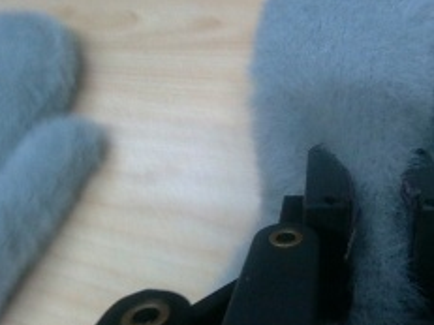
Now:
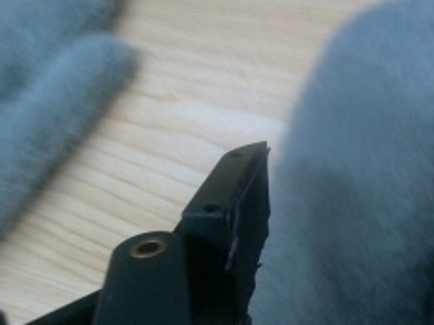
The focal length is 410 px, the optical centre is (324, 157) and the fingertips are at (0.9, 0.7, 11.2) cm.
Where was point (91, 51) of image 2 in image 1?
[55, 134]
